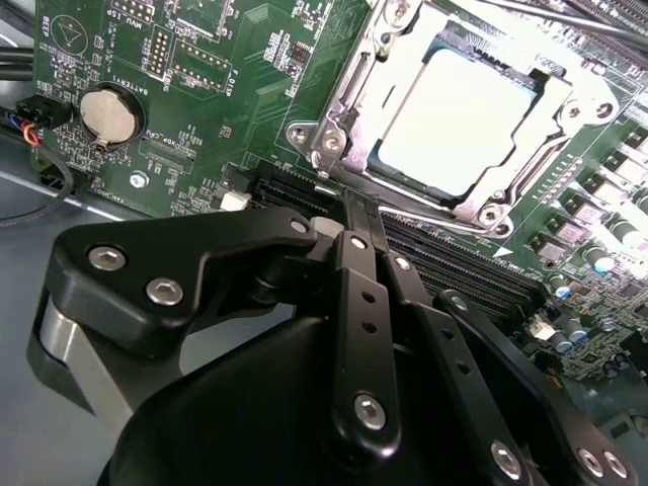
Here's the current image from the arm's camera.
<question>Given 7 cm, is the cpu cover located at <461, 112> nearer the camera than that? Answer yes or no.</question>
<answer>no</answer>
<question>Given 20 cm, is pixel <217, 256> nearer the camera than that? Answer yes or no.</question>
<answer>yes</answer>
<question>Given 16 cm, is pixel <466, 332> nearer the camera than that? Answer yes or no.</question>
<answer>yes</answer>
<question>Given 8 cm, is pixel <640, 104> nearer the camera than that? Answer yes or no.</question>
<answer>no</answer>
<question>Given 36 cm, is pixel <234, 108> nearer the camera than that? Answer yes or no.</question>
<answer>yes</answer>
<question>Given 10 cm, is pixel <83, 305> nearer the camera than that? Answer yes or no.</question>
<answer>yes</answer>
